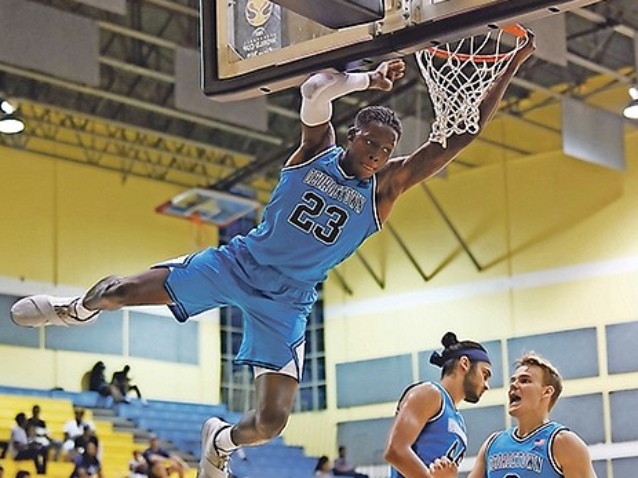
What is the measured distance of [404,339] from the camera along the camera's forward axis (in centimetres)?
3030

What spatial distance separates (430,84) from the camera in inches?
332

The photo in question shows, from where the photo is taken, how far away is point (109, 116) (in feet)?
93.0

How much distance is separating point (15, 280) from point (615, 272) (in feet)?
37.2

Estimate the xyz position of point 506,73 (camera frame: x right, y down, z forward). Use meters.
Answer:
(1.03, -0.91, 7.92)

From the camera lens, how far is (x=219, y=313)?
102 ft

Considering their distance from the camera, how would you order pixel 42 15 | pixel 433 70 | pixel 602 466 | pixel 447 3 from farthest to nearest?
1. pixel 602 466
2. pixel 42 15
3. pixel 433 70
4. pixel 447 3

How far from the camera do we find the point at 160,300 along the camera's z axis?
781 cm

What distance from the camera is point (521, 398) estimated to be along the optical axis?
7.71m

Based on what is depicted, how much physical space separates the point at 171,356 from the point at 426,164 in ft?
73.3

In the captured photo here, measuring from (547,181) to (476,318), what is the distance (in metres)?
3.14

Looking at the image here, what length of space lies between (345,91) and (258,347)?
1.43 m

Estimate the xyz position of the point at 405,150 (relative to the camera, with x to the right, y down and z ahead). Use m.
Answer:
(1.49, -1.52, 24.91)

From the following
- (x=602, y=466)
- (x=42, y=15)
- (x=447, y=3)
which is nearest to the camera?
(x=447, y=3)

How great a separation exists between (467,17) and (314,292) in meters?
1.81

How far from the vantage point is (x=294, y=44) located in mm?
7587

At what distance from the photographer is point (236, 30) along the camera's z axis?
7873 mm

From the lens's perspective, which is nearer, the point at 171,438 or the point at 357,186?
the point at 357,186

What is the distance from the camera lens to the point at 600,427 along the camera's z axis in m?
26.9

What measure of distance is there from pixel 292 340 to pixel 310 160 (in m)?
0.97

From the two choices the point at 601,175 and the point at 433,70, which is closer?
the point at 433,70

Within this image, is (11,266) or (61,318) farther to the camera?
(11,266)

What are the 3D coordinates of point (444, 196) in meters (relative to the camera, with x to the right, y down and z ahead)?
(2.64, -0.90, 30.52)
